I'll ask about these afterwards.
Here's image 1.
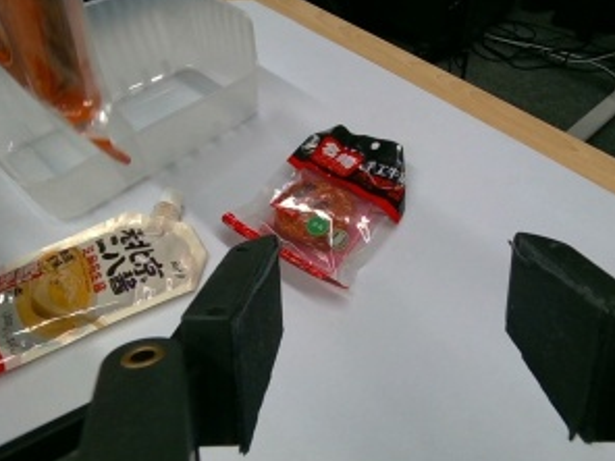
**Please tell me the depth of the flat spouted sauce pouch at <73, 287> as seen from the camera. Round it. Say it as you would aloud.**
thirty-three centimetres

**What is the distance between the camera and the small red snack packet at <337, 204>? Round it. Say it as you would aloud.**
thirty-six centimetres

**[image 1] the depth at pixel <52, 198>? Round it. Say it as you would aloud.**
thirty-six centimetres

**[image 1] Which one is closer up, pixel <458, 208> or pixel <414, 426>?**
pixel <414, 426>

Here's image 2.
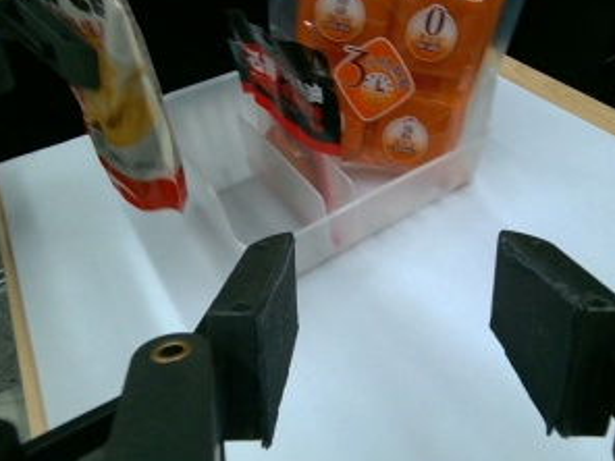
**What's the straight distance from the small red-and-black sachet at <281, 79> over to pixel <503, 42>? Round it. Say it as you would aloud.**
seventeen centimetres

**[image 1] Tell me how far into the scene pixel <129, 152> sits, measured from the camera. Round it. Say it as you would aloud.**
thirty-eight centimetres

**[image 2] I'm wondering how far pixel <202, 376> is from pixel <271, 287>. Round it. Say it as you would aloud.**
two centimetres

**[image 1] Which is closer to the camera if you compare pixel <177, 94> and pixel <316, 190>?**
pixel <316, 190>

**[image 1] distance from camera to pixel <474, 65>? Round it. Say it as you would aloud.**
one hundred seventy-three centimetres

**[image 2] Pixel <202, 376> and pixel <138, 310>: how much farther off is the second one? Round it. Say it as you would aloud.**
twenty-six centimetres

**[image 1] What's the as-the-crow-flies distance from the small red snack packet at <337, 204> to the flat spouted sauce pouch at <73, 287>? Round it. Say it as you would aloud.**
twenty centimetres

